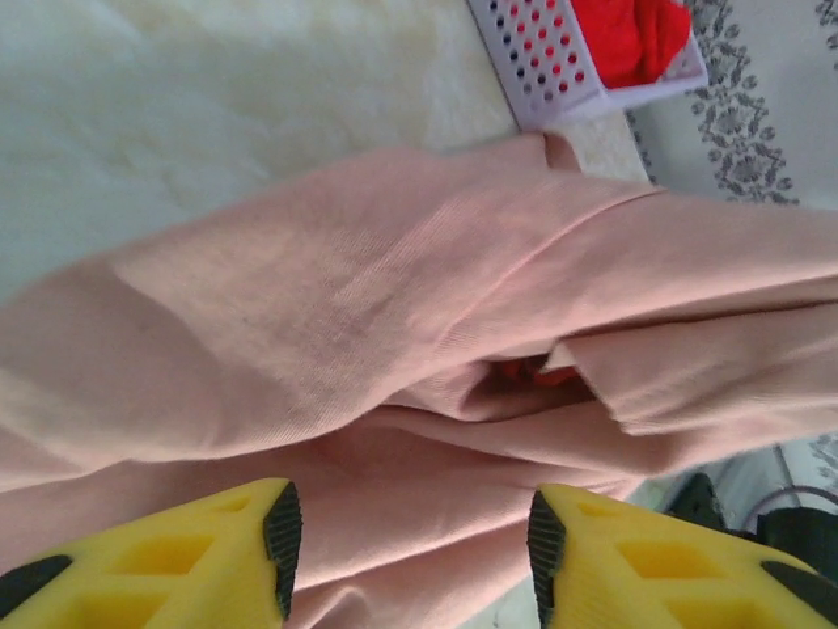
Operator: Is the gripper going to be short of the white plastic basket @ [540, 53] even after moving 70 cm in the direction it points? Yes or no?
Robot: no
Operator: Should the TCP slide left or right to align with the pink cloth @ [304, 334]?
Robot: left
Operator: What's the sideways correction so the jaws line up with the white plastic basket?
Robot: right by 9.9 cm
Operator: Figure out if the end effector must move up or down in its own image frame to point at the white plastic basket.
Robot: up
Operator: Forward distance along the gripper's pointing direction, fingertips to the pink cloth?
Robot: 4.8 cm
